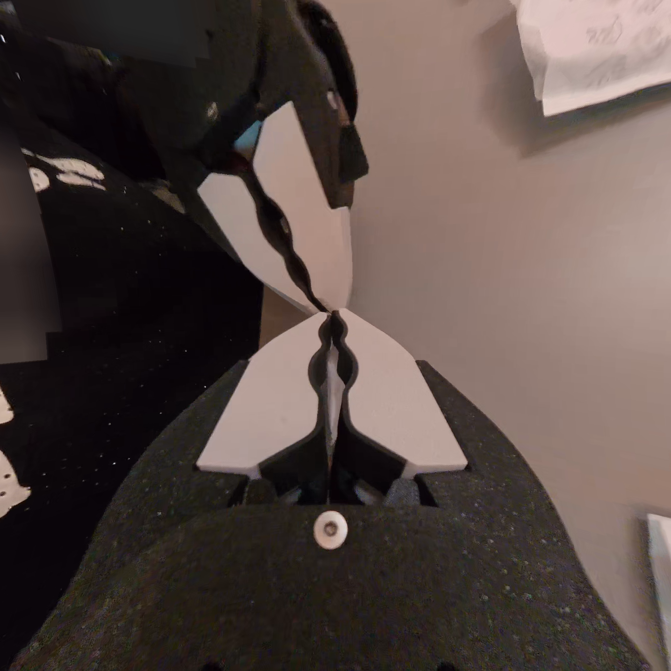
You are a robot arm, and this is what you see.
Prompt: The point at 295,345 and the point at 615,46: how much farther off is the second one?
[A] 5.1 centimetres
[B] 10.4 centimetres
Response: A

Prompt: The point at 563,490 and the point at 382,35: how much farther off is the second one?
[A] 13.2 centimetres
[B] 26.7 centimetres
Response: A

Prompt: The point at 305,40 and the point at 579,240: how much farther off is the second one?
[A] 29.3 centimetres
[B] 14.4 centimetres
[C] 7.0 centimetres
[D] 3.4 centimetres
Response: C

